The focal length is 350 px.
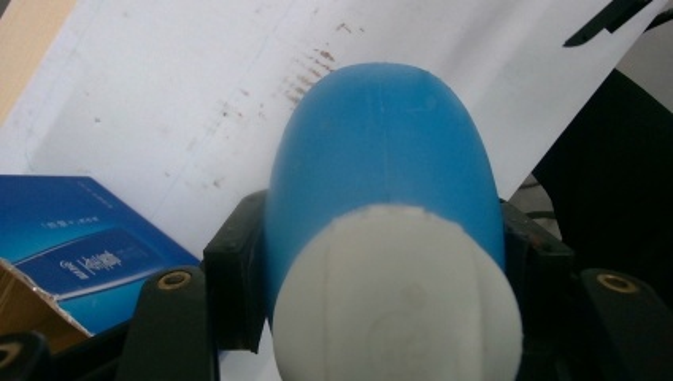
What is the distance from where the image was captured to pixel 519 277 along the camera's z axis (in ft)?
0.250

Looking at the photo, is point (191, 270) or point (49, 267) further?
point (49, 267)

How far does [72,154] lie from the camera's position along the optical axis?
39.2 cm

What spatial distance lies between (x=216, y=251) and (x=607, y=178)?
531 mm

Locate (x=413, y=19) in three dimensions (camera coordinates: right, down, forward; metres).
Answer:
(0.078, -0.175, 0.349)

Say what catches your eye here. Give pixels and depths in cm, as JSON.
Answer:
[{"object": "bottle", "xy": [381, 159], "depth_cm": 6.8}, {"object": "white cap", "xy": [397, 310], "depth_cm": 5.4}, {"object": "blue box", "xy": [80, 246], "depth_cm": 28.1}]

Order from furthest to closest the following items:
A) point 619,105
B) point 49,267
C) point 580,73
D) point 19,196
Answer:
point 619,105, point 580,73, point 19,196, point 49,267

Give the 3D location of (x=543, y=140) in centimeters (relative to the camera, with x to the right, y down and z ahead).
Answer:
(20.9, -5.1, 34.7)

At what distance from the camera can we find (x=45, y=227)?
275 millimetres

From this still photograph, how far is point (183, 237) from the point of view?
1.266 ft

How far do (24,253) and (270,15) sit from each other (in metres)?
0.300

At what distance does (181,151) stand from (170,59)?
10.1cm

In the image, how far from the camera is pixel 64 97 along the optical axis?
0.388 meters

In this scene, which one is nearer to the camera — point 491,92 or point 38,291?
point 38,291

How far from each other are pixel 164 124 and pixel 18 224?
16.3 cm

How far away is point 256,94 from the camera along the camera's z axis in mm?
368

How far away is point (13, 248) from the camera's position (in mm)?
239

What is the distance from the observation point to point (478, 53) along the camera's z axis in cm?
34.6
